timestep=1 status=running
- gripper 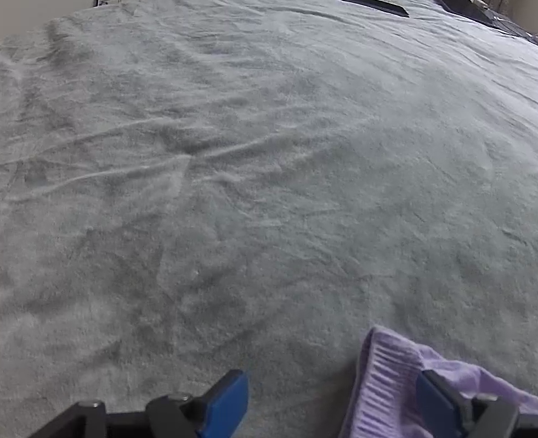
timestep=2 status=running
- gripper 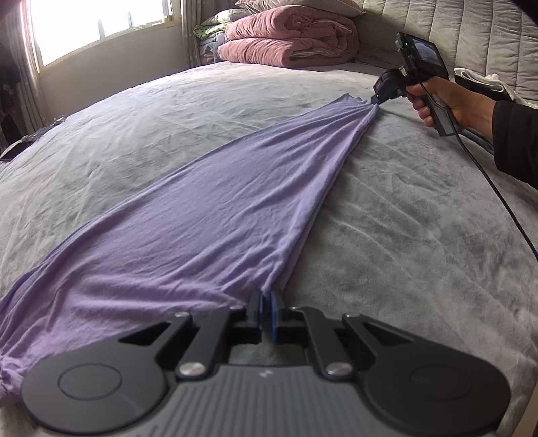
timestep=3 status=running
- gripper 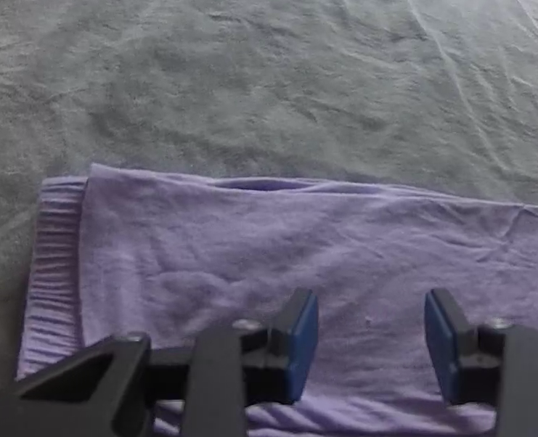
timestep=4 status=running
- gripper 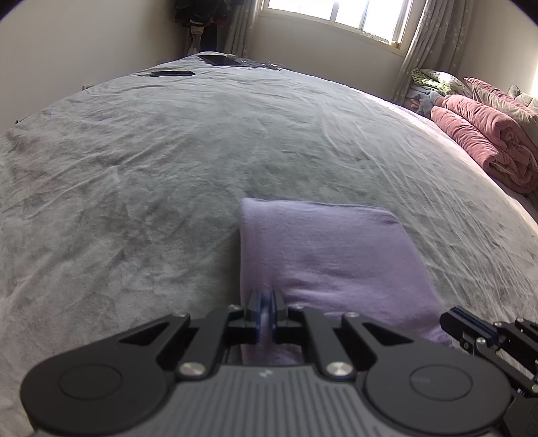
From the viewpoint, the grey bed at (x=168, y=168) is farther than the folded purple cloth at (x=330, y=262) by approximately 9 cm.
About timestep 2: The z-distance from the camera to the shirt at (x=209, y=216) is 22 cm.
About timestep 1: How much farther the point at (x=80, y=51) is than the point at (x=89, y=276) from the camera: 20 cm.
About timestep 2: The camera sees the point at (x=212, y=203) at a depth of 23 cm.
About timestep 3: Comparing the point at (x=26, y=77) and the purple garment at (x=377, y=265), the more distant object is the point at (x=26, y=77).
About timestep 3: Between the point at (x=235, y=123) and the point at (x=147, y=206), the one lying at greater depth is the point at (x=235, y=123).
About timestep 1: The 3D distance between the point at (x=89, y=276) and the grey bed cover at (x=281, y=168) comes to 15 cm.
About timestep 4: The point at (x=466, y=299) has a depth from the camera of 22 cm.
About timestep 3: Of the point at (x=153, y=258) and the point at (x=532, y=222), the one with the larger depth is the point at (x=532, y=222).
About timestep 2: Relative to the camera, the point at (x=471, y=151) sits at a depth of 32 cm.
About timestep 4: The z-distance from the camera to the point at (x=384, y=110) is 90 cm.
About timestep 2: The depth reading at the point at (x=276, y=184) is 25 cm.
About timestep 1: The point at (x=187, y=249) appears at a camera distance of 23 cm.
